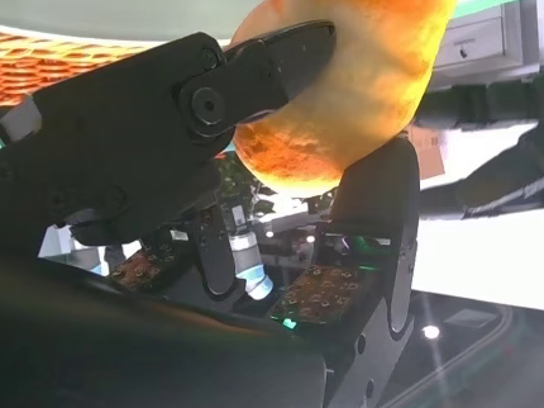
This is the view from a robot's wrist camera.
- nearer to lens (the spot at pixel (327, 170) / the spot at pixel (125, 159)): The spot at pixel (125, 159)
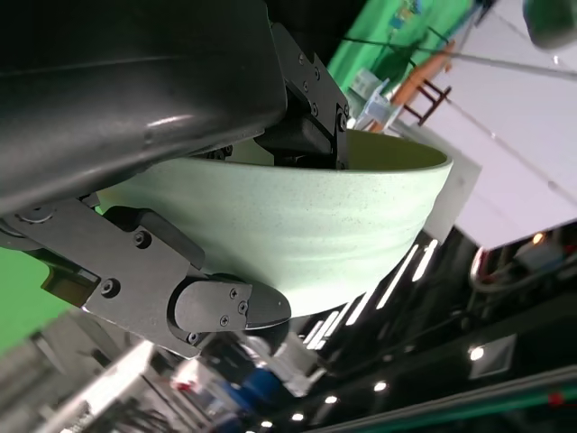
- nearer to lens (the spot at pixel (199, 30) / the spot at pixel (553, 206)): The spot at pixel (199, 30)
